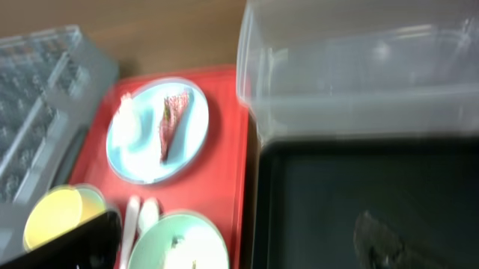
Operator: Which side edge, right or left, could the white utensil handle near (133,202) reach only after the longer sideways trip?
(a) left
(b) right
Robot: b
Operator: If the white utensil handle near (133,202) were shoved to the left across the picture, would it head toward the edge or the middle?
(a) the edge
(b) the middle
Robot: a
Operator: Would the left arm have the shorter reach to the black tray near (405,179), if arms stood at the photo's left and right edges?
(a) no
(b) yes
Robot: a
